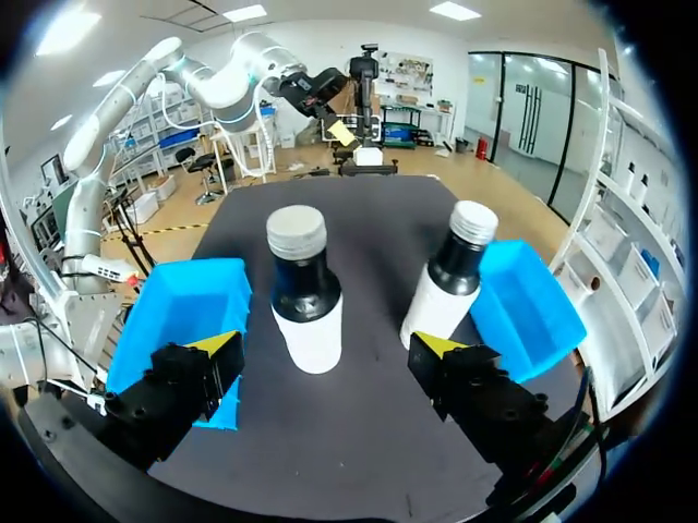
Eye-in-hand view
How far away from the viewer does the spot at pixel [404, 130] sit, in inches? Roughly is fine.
138 in.
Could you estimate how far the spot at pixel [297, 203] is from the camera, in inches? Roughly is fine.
22 in.
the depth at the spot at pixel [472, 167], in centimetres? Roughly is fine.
298 cm.
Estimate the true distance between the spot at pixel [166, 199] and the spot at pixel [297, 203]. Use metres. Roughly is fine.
2.81 m.
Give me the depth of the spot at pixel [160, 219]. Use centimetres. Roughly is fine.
197 cm.
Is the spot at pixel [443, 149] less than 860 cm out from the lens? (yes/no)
Yes.
